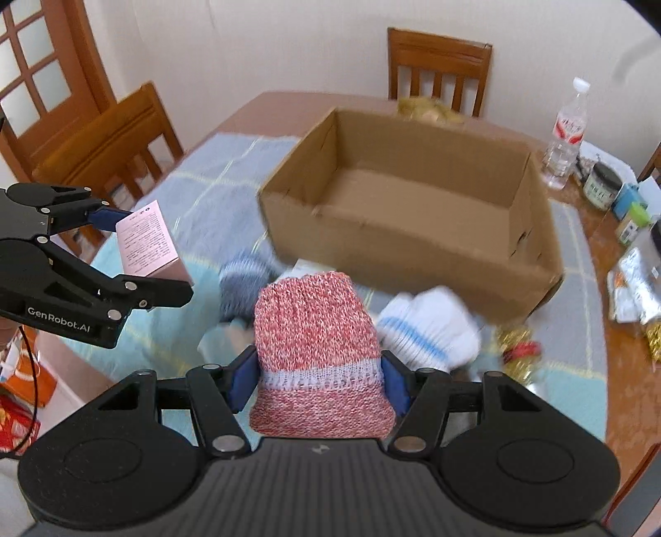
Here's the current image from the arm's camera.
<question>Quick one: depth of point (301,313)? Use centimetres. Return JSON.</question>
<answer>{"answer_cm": 12.8}</answer>
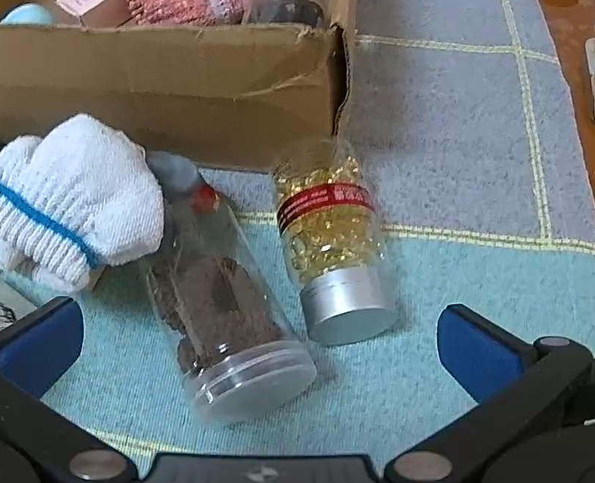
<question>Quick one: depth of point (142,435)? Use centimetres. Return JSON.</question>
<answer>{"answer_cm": 22.4}</answer>
